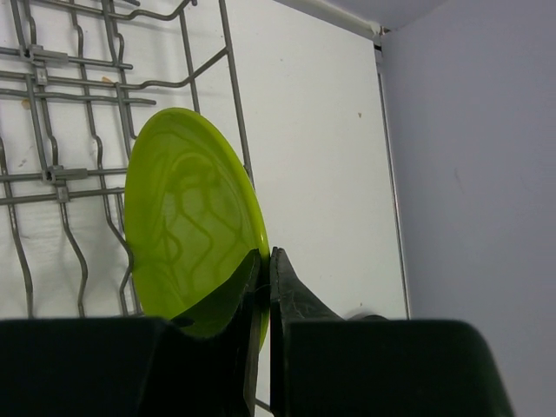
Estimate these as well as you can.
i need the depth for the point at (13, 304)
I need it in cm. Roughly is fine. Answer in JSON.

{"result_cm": 22}

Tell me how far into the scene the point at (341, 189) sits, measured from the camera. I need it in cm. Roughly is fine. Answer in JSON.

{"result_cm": 45}

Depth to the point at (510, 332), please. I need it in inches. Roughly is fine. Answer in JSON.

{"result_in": 19}

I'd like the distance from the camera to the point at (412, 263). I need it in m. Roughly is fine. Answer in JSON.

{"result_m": 0.57}

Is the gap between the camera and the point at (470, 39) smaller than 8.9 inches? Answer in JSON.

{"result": false}

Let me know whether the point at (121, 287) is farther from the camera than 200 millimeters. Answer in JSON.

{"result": true}

